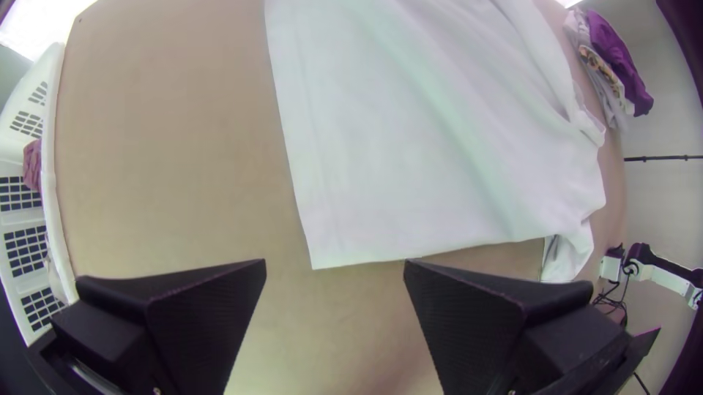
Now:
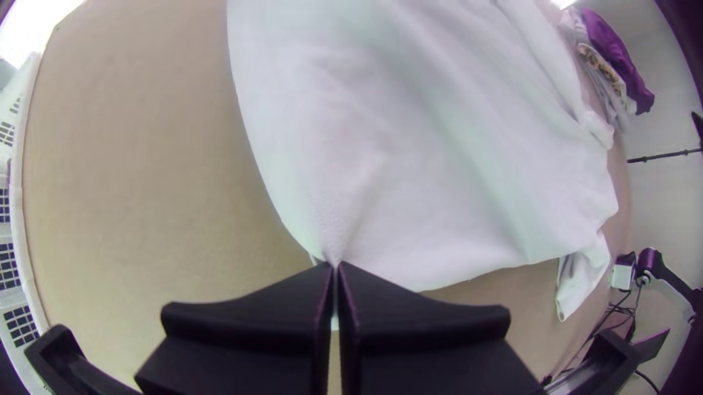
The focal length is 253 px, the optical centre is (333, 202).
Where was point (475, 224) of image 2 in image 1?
[464, 205]
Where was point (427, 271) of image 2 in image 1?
[422, 241]
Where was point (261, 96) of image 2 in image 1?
[291, 94]
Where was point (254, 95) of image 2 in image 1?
[286, 93]
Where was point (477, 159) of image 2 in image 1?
[468, 151]
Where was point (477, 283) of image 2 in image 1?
[465, 255]
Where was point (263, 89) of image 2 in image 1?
[293, 89]
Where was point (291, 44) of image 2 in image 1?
[316, 50]
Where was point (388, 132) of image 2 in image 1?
[394, 127]
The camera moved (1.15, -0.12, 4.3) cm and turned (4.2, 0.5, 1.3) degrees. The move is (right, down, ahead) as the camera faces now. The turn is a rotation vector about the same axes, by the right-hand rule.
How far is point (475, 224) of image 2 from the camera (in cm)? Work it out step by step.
Match in image 1: (464, 205)
Lens distortion: too large to triangulate
Estimated depth ≈ 18.2 cm
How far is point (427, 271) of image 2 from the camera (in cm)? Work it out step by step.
Match in image 1: (422, 241)
Lens distortion: too large to triangulate
Estimated depth ≈ 16.8 cm
